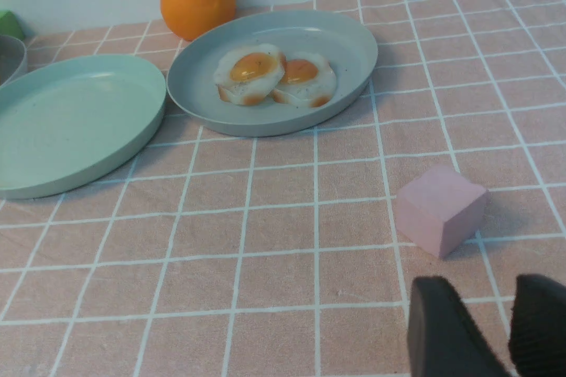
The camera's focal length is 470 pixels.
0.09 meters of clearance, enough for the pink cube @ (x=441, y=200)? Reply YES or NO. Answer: YES
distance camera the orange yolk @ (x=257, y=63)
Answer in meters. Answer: about 0.423 meters
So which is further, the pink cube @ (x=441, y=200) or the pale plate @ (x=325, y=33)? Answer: the pale plate
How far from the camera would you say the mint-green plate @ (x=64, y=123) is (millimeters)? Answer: about 428 millimeters
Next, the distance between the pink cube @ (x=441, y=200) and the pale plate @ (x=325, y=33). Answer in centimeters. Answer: about 27.0 centimeters
